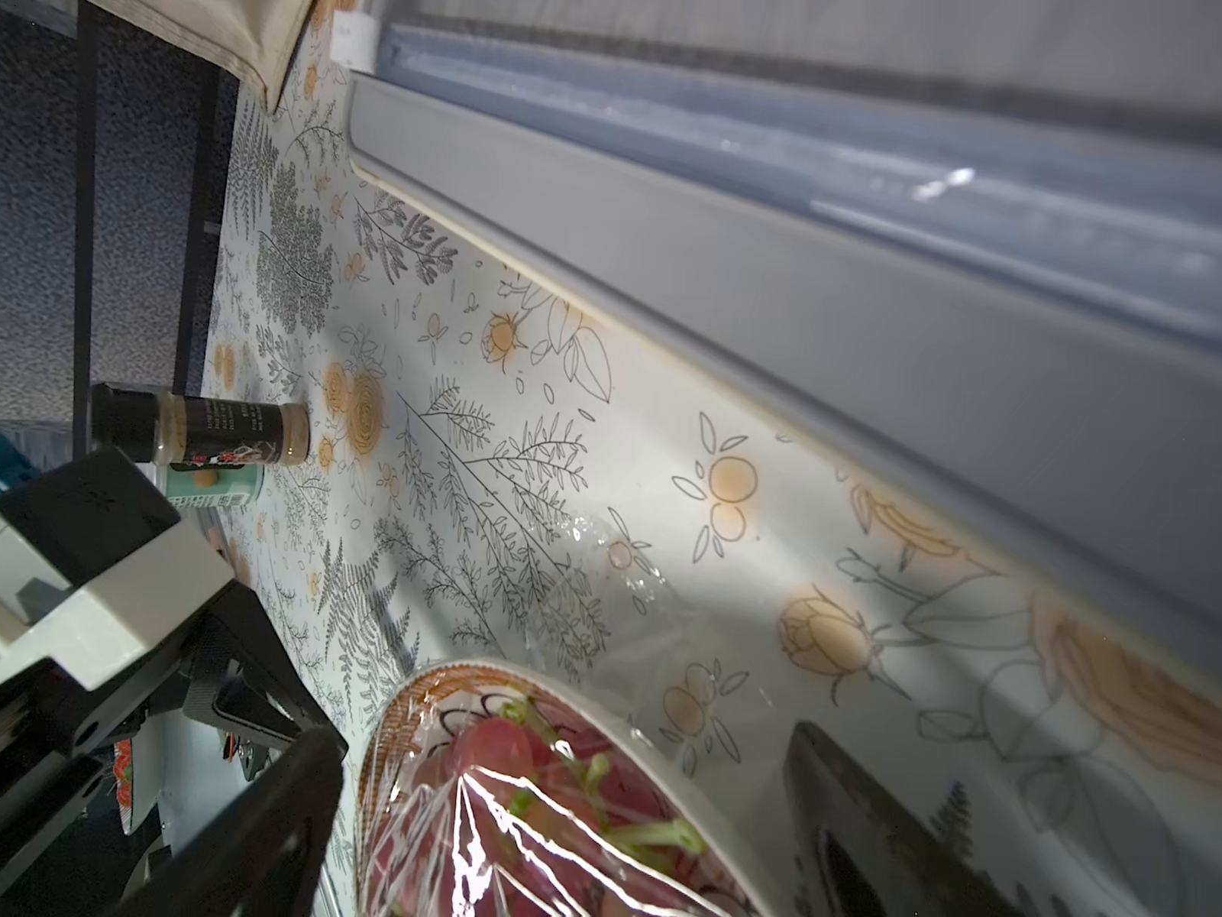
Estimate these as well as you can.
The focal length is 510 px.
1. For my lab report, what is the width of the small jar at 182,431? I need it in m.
Close to 0.04 m.
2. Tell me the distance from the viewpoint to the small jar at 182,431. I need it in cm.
Roughly 29 cm.
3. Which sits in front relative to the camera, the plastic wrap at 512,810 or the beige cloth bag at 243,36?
The plastic wrap is closer to the camera.
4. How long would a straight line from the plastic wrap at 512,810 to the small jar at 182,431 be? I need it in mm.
About 279 mm apart.
